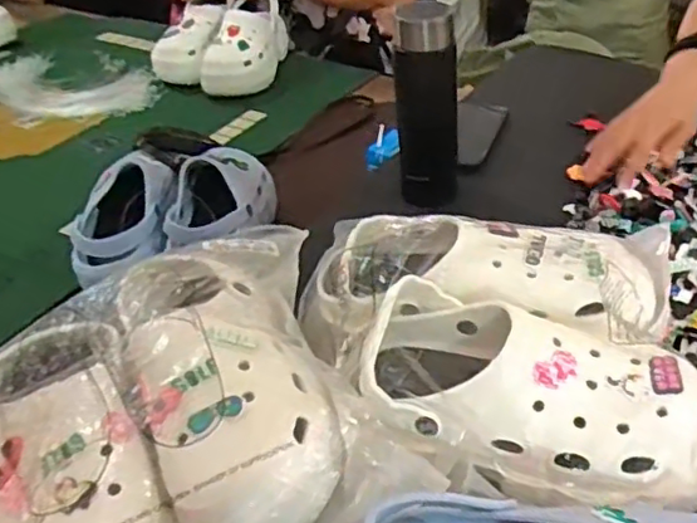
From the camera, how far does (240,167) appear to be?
92.1cm

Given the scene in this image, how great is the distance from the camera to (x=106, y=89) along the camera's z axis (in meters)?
1.30

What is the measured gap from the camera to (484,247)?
523 mm

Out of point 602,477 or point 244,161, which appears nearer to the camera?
point 602,477

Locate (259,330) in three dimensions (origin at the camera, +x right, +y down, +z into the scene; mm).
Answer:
(-61, 48, 501)

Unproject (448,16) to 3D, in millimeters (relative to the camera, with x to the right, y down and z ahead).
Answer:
(98, -237, 674)

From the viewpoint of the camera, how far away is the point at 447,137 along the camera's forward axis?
0.76 metres

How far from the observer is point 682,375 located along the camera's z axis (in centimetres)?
42.5

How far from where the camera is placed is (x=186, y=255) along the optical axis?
54.3 centimetres

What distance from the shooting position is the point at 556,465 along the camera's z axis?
424 millimetres

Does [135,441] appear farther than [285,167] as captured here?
No

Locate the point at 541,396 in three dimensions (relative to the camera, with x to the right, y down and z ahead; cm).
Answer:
(12.3, 8.6, 43.3)

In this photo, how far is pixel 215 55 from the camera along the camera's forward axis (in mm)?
1269

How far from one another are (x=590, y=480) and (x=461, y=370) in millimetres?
105

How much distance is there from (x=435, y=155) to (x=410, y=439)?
38.6 cm

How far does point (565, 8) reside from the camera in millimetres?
2264

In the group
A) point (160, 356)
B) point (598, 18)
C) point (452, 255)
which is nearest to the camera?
point (160, 356)

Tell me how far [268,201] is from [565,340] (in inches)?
21.80

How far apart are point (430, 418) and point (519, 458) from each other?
0.06m

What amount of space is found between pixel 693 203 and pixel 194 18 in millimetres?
979

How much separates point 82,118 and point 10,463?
906 millimetres

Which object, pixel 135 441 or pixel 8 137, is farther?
pixel 8 137

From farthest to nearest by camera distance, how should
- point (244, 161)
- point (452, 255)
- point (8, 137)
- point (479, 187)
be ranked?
1. point (8, 137)
2. point (244, 161)
3. point (479, 187)
4. point (452, 255)
